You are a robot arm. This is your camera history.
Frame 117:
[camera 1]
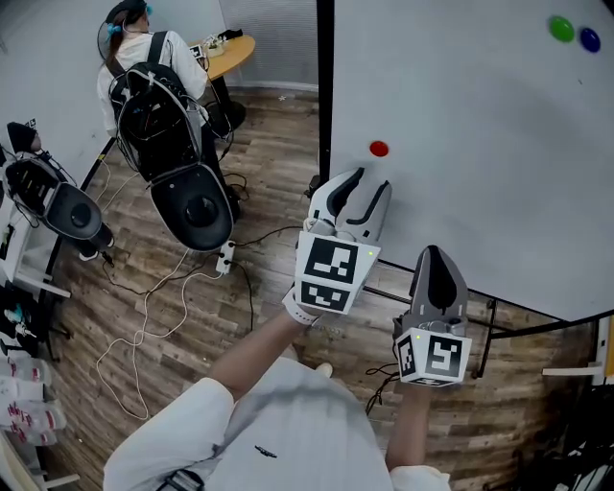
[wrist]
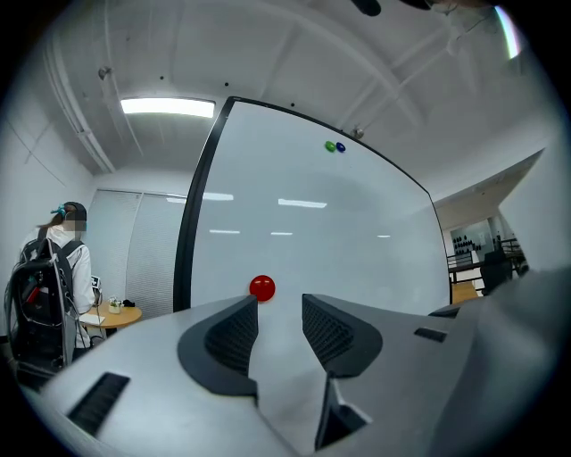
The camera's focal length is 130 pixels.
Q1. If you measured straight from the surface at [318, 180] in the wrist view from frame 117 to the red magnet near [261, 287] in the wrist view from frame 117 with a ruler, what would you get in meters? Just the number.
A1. 0.204

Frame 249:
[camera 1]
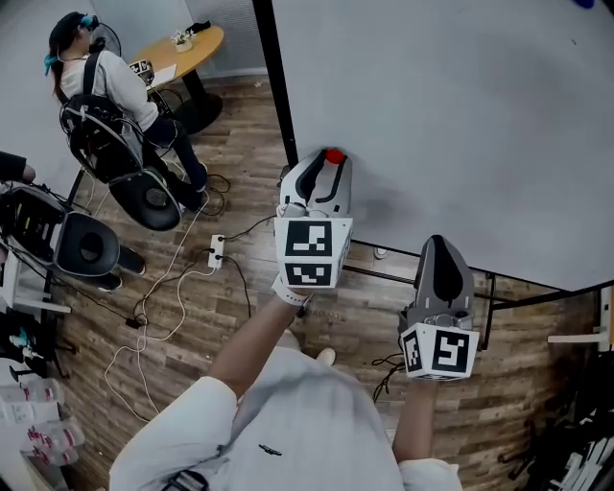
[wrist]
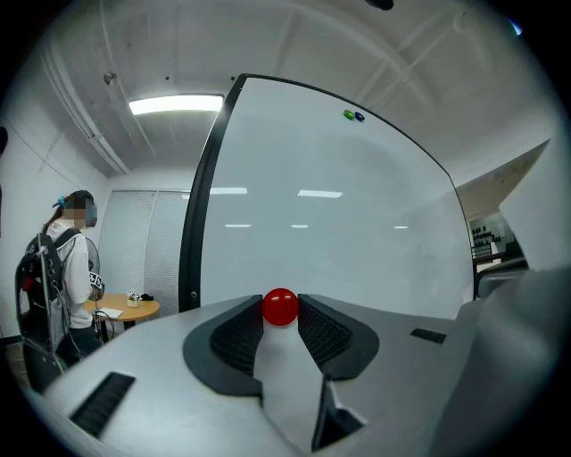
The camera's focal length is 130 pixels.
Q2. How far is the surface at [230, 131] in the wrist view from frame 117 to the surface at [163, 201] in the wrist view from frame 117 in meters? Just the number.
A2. 2.422

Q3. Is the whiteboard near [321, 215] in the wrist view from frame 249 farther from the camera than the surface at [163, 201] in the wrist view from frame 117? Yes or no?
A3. no

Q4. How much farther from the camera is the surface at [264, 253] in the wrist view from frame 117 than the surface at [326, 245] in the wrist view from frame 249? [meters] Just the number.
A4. 0.031

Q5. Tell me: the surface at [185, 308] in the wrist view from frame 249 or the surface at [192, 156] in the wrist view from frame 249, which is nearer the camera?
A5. surface at [185, 308] in the wrist view from frame 249

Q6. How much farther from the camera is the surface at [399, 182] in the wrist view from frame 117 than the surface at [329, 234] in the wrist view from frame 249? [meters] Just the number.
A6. 0.276

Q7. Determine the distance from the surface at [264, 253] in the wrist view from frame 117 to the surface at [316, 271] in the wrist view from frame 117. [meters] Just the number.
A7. 0.078

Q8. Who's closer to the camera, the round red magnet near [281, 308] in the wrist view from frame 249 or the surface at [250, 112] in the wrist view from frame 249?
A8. round red magnet near [281, 308] in the wrist view from frame 249

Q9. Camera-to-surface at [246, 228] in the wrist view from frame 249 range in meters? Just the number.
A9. 0.122

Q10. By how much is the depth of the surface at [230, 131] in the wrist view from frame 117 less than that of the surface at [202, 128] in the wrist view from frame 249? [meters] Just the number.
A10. 1.536

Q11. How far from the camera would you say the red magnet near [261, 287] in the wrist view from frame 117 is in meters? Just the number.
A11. 0.147

